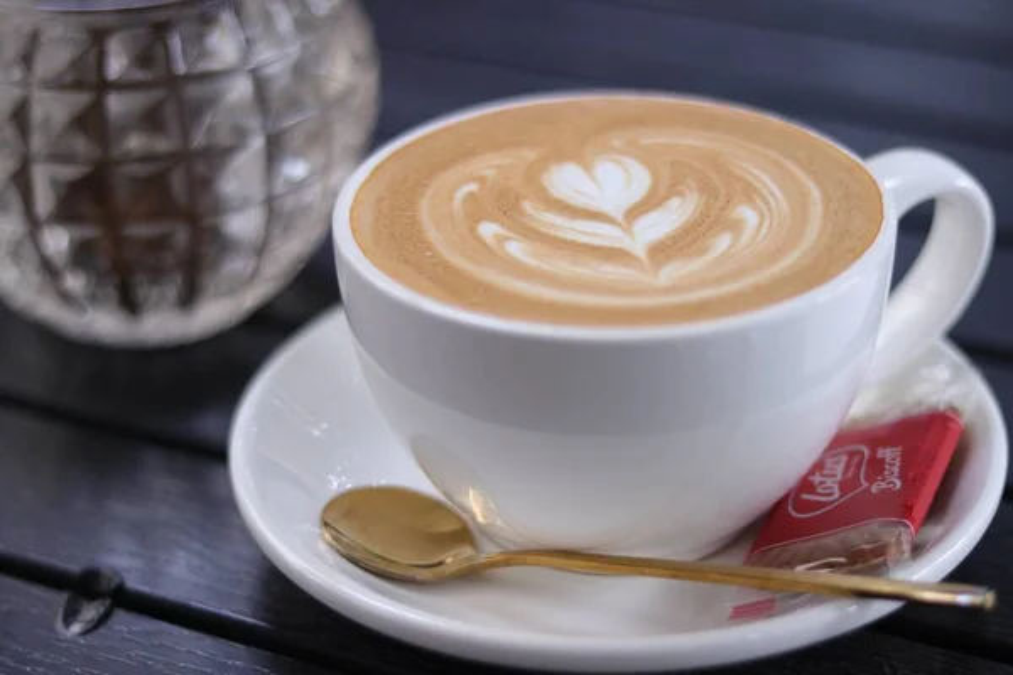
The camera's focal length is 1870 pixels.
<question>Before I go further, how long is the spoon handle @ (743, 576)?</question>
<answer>0.093 m</answer>
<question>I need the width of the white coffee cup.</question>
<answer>0.110 m</answer>
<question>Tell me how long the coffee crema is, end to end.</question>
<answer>0.106 m</answer>
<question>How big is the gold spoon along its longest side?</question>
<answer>0.135 m</answer>
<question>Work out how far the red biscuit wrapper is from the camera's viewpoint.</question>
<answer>0.372 m</answer>
